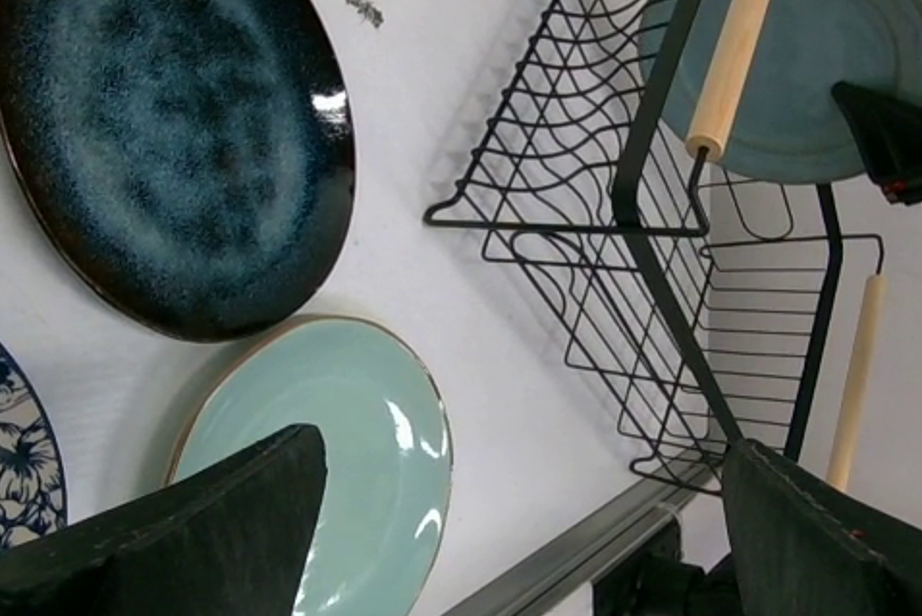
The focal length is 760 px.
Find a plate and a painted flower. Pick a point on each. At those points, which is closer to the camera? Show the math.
Plate: pixel (170, 95), depth ≈ 32.2 cm
Painted flower: pixel (16, 466), depth ≈ 27.3 cm
Depths: 27.3 < 32.2
Answer: painted flower
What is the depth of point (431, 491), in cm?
47.3
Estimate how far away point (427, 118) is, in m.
0.471
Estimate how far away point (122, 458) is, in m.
0.323
